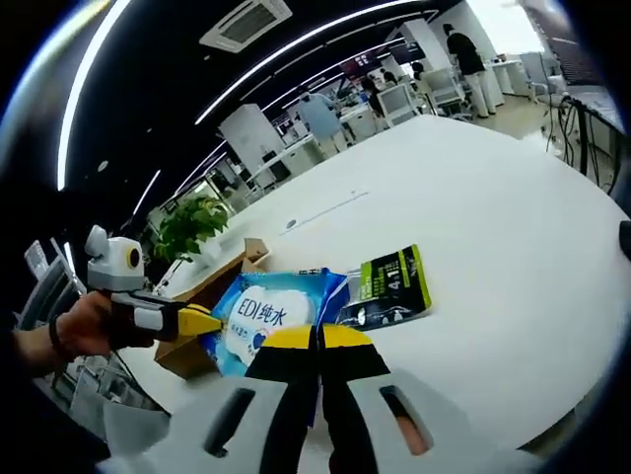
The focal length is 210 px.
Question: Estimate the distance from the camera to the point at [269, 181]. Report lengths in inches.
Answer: 182.3 inches.

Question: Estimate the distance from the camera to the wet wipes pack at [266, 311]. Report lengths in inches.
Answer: 6.0 inches.

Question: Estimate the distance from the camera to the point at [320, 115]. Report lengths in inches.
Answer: 93.7 inches.

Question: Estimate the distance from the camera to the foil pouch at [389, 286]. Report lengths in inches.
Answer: 10.2 inches.

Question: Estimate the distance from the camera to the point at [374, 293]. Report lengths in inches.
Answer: 10.5 inches.

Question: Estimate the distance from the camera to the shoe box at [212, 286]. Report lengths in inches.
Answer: 15.8 inches.

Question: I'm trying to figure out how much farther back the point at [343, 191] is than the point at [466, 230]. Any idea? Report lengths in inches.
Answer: 14.2 inches.

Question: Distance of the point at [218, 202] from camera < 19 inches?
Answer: No.

